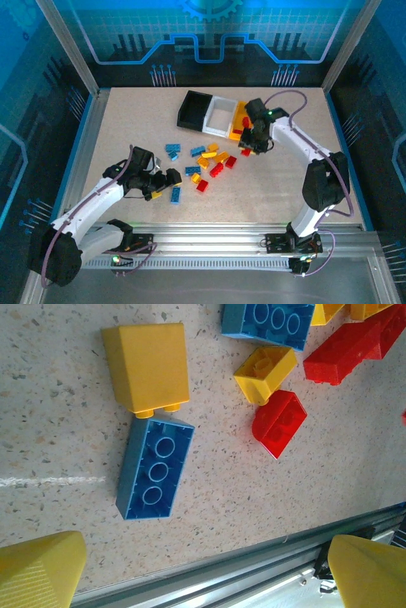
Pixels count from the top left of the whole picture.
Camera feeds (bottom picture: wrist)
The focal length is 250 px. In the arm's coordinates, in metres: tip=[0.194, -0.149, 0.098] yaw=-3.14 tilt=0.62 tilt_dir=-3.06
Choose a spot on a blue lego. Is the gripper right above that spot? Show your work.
Blue lego: pixel (155, 466)
Going straight down, the gripper lands at: (136, 472)
Error right in the image ≈ 0.013 m
Error up in the image ≈ 0.001 m
Image right, in the arm's axes = (cos(yaw), sin(yaw)) = (cos(-3.14), sin(-3.14)) = (-1.000, -0.002)
Image up, in the arm's axes = (-sin(yaw), cos(yaw)) = (0.002, -1.000)
Move = error right * image right + error up * image up = 0.013 * (-1.000, -0.002) + 0.001 * (0.002, -1.000) = (-0.013, -0.001) m
New position = tip + move = (0.194, -0.149) + (-0.013, -0.001) = (0.181, -0.150) m
Distance to move = sqrt((-0.013)^2 + (-0.001)^2) = 0.013 m
Lined up (within 0.02 m)? 0.013 < 0.02, so yes
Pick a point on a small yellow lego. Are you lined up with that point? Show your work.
Small yellow lego: pixel (266, 373)
Going straight down, the gripper lands at: (136, 472)
Error right in the image ≈ 0.095 m
Error up in the image ≈ 0.052 m
Image right, in the arm's axes = (cos(yaw), sin(yaw)) = (cos(-3.14), sin(-3.14)) = (-1.000, -0.002)
Image up, in the arm's axes = (-sin(yaw), cos(yaw)) = (0.002, -1.000)
Move = error right * image right + error up * image up = 0.095 * (-1.000, -0.002) + 0.052 * (0.002, -1.000) = (-0.095, -0.052) m
New position = tip + move = (0.194, -0.149) + (-0.095, -0.052) = (0.099, -0.201) m
Distance to move = sqrt((-0.095)^2 + (-0.052)^2) = 0.108 m
Lined up (within 0.02 m)? 0.108 >= 0.02, so no
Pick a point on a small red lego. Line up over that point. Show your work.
Small red lego: pixel (279, 423)
Going straight down, the gripper lands at: (136, 472)
Error right in the image ≈ 0.119 m
Error up in the image ≈ 0.011 m
Image right, in the arm's axes = (cos(yaw), sin(yaw)) = (cos(-3.14), sin(-3.14)) = (-1.000, -0.002)
Image up, in the arm's axes = (-sin(yaw), cos(yaw)) = (0.002, -1.000)
Move = error right * image right + error up * image up = 0.119 * (-1.000, -0.002) + 0.011 * (0.002, -1.000) = (-0.119, -0.011) m
New position = tip + move = (0.194, -0.149) + (-0.119, -0.011) = (0.075, -0.160) m
Distance to move = sqrt((-0.119)^2 + (-0.011)^2) = 0.120 m
Lined up to begin with (within 0.02 m)? 0.120 >= 0.02, so no
